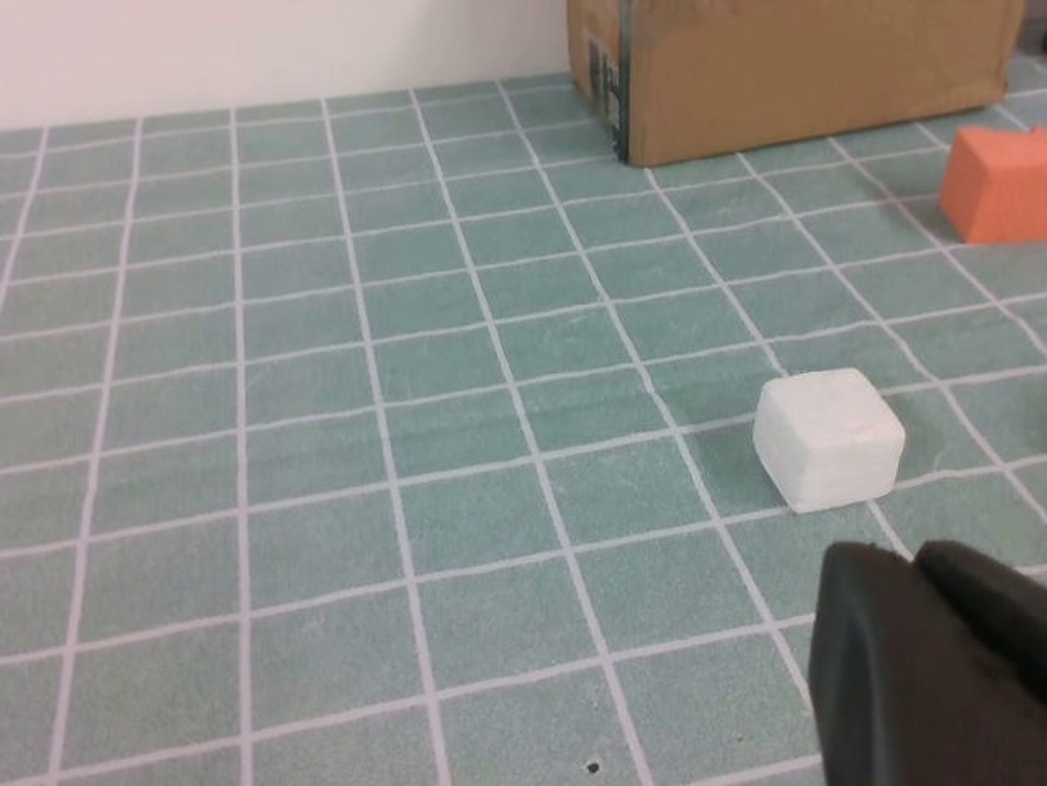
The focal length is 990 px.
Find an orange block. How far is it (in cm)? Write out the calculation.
Location: (997, 184)
Opposite edges: (993, 130), (993, 243)
Size in pixels = 243 - 130 = 113 px
True size ≈ 4.7 cm
Distance from the camera = focal length * true size / size in pixels = 990 * 4.7 / 113 = 41.2 cm
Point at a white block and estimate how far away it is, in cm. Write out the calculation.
Location: (830, 436)
Opposite edges: (757, 453), (901, 424)
Size in pixels = sqrt((901 - 757)^2 + (453 - 424)^2) = 147 px
True size ≈ 4.6 cm
Distance from the camera = focal length * true size / size in pixels = 990 * 4.6 / 147 = 31.0 cm
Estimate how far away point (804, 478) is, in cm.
31.1
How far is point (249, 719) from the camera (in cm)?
27.6
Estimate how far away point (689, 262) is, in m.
0.432
